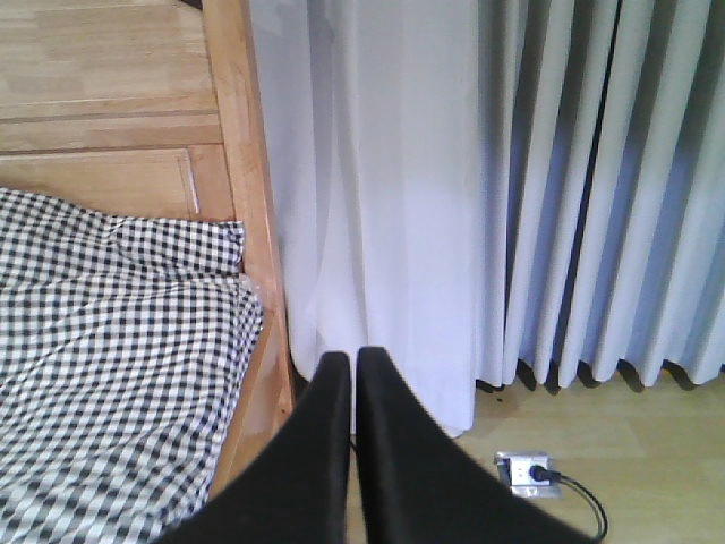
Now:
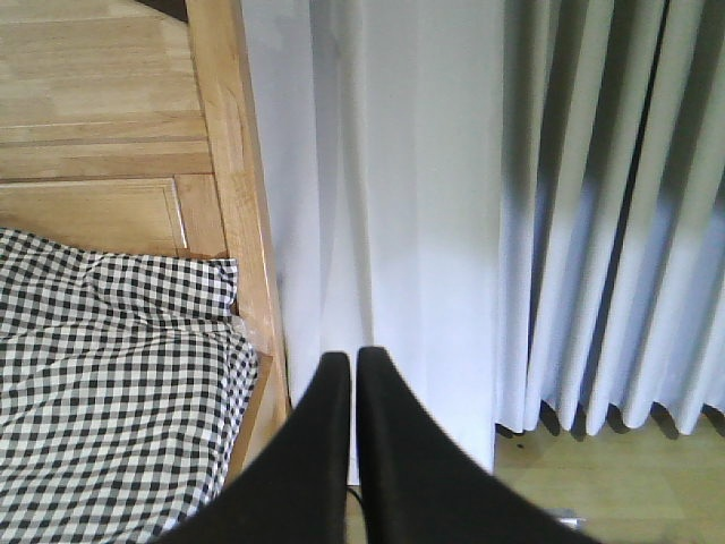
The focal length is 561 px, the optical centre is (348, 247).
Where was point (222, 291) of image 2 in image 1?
[230, 250]
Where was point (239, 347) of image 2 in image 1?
[246, 298]
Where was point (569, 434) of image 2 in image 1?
[543, 388]
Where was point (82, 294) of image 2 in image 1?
[107, 250]
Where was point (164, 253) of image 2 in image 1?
[179, 216]
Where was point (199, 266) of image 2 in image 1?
[210, 228]
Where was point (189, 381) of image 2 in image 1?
[206, 320]
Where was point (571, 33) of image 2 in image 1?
[538, 20]
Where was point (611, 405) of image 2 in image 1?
[581, 361]
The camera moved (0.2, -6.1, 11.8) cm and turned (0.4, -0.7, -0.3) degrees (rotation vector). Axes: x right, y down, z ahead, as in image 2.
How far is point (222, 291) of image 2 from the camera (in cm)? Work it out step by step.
Same point in image 1: (230, 250)
Lens distortion: small
Without the rotation = (230, 250) rotated by (-0.4, 0.7, 0.3) degrees = (237, 253)
Disparity in y = 253 − 291 = -38 px
Pixels from centre = 253 − 247 = 6 px
Depth = (focal length × move down − pixels from centre × move ahead) / disparity = (561 × (-6.1) − 6 × 11.8) / (-38) = (-3422.1 − 70.8) / (-38) = -3492.9 / (-38) = 91.9 cm
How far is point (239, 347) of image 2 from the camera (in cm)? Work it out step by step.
Same point in image 1: (246, 298)
Lens distortion: small
Without the rotation = (246, 298) rotated by (-0.4, 0.7, 0.3) degrees = (253, 301)
Disparity in y = 301 − 347 = -46 px
Pixels from centre = 301 − 247 = 54 px
Depth = (focal length × move down − pixels from centre × move ahead) / disparity = (561 × (-6.1) − 54 × 11.8) / (-46) = (-3422.1 − 637.2) / (-46) = -4059.3 / (-46) = 88.2 cm
